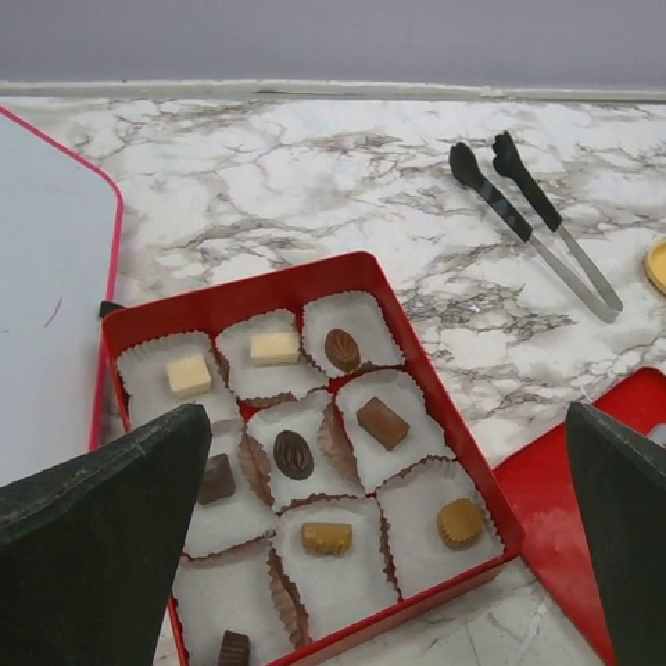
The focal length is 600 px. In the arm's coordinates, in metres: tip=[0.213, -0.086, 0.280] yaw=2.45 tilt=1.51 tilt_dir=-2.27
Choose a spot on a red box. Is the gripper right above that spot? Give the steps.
Red box: at (207, 311)
Where the gripper would land: (342, 631)
Error right in the picture: about -0.115 m
Error up in the picture: about 0.208 m
Picture right, in the arm's axes = (cos(yaw), sin(yaw)) = (cos(2.45), sin(2.45)) = (-0.770, 0.638)
Picture up, in the arm's axes = (-sin(yaw), cos(yaw)) = (-0.638, -0.770)
Move = error right * picture right + error up * picture up = -0.115 * (-0.770, 0.638) + 0.208 * (-0.638, -0.770) = (-0.044, -0.234) m
New position = tip + move = (0.213, -0.086) + (-0.044, -0.234) = (0.169, -0.320) m
Length of the move = sqrt((-0.044)^2 + (-0.234)^2) = 0.238 m
Lined up (within 0.02 m)? 0.238 >= 0.02, so no
